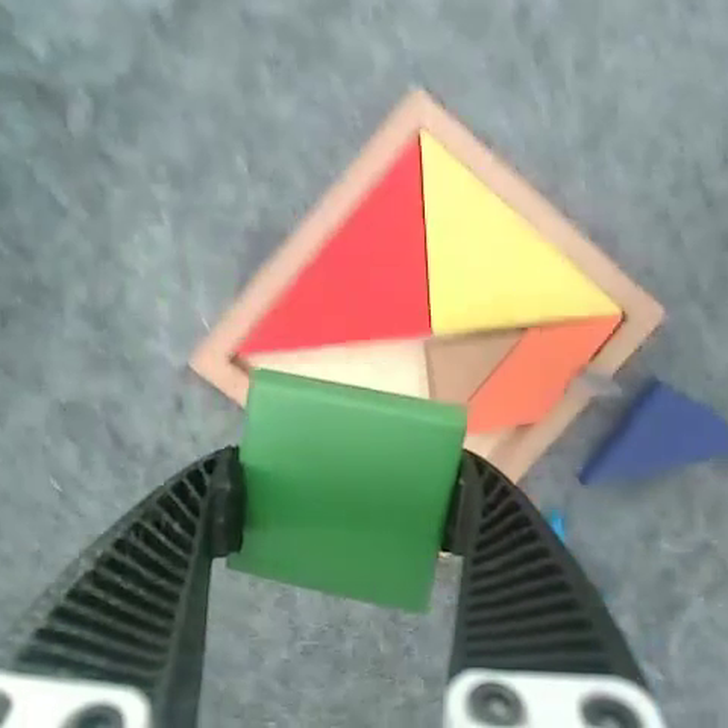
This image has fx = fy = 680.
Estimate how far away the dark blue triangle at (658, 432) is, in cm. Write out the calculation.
True span: about 3.9 cm
Edges: (644, 382), (669, 472)
Apparent span = sqrt((669 - 644)^2 + (472 - 382)^2) = 93 px
Depth = focal length * true span / apparent span = 680 * 3.9 / 93 = 28.5 cm
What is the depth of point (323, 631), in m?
0.273
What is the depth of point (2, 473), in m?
0.252
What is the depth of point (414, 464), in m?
0.123
